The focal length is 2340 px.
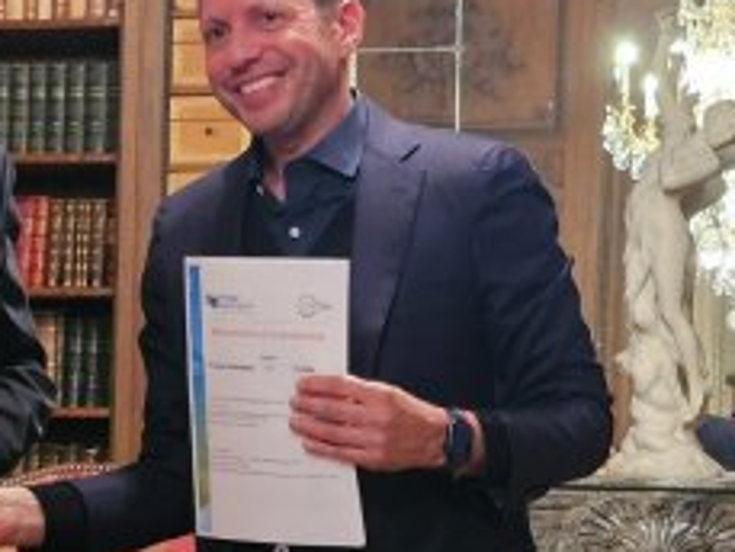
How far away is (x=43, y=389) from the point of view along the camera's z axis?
7.85 ft

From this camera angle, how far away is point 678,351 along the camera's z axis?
5410 millimetres

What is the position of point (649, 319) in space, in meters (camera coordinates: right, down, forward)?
(0.64, 0.10, 5.42)

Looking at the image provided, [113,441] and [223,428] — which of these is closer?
[223,428]

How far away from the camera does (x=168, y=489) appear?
7.78 ft

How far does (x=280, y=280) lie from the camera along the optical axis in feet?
6.90

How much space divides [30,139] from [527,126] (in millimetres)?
1170

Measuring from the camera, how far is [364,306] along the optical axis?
2.18 meters

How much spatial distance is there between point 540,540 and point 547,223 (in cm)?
318

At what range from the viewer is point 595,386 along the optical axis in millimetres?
2228

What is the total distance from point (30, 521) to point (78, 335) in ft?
10.4

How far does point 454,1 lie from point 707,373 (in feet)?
3.50

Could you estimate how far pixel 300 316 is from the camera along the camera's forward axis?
2.11 meters

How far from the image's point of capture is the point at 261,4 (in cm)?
220

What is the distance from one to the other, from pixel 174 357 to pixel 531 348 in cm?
39

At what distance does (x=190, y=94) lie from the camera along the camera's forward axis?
17.6 ft

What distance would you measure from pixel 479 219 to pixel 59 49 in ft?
11.6

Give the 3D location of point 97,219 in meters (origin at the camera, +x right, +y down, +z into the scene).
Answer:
(-0.63, -0.13, 5.43)

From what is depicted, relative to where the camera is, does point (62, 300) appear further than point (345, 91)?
Yes

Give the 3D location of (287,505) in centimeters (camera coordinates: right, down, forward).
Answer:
(-7, 21, 213)
